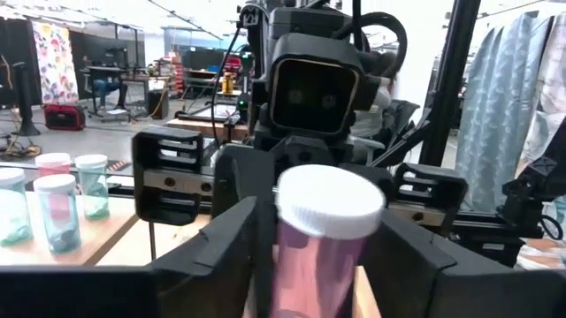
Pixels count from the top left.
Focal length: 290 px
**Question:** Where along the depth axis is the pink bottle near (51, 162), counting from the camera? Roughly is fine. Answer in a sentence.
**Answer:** It's about 11 inches away.

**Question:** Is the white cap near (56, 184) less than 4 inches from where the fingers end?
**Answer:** No.

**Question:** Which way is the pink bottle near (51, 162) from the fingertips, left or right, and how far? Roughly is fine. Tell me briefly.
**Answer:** 9 inches left, roughly.

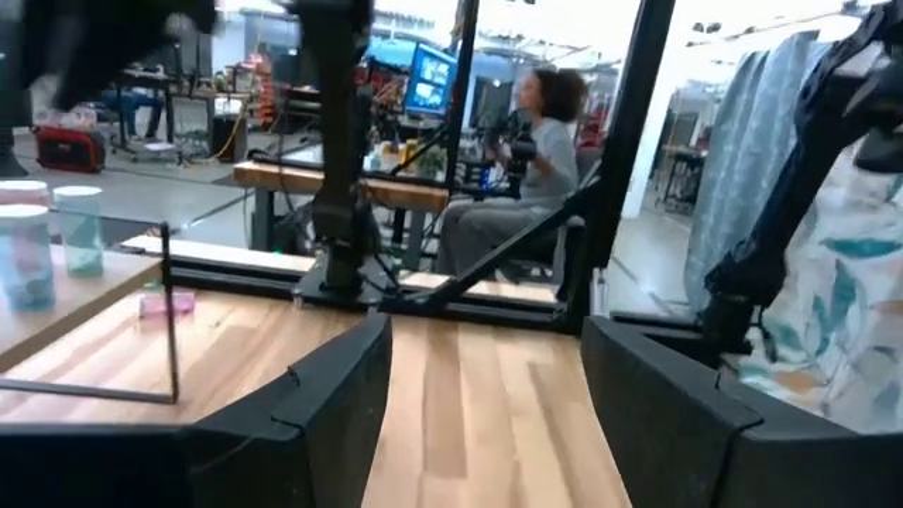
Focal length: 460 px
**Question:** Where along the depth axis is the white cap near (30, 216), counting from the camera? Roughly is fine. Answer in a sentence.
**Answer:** It's about 11 inches away.

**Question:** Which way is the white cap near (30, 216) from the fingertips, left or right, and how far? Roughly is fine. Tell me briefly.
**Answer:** 11 inches left, roughly.

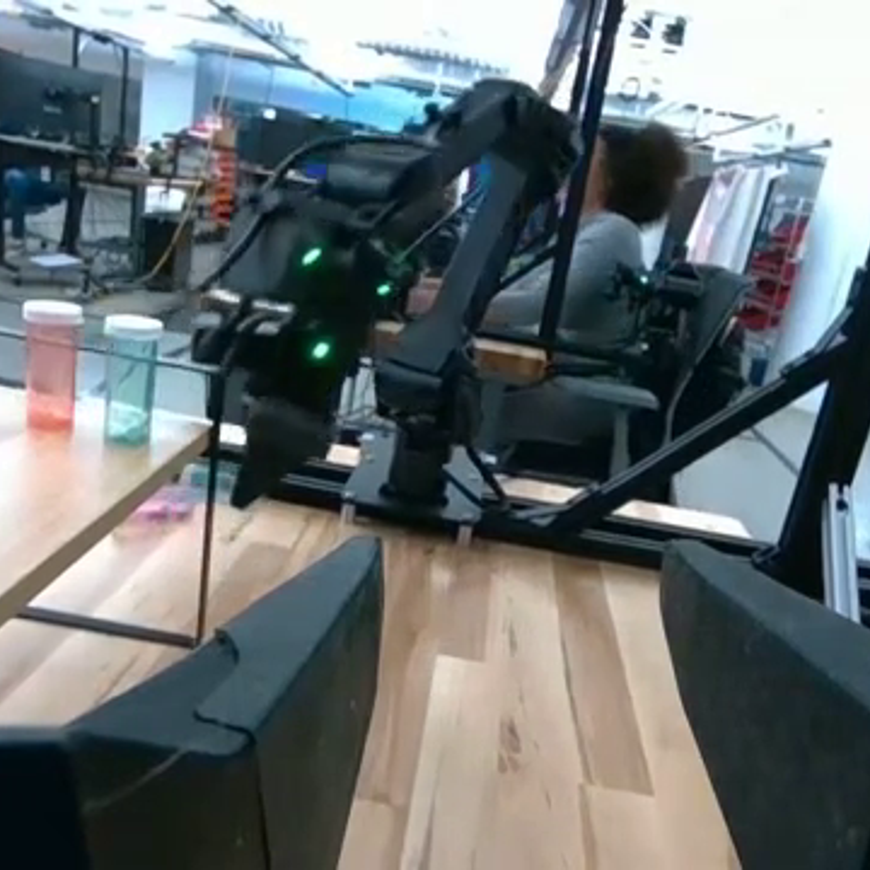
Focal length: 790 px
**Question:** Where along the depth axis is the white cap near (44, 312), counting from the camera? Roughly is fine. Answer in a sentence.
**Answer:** It's about 15 inches away.

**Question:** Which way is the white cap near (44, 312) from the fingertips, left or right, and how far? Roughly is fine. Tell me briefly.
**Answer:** 9 inches left, roughly.

